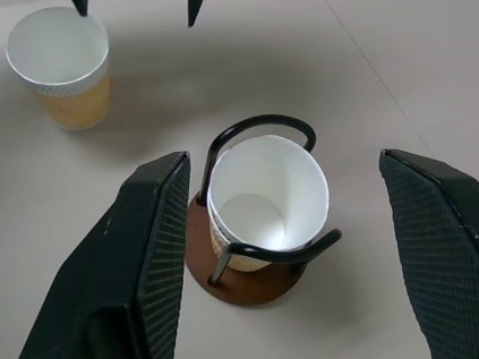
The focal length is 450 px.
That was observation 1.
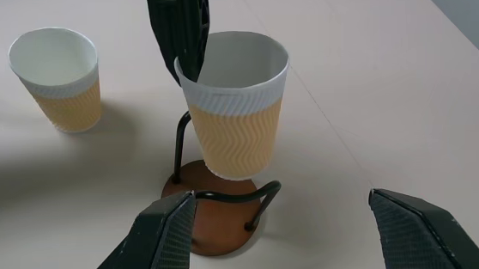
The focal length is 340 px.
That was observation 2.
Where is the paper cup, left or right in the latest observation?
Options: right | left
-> left
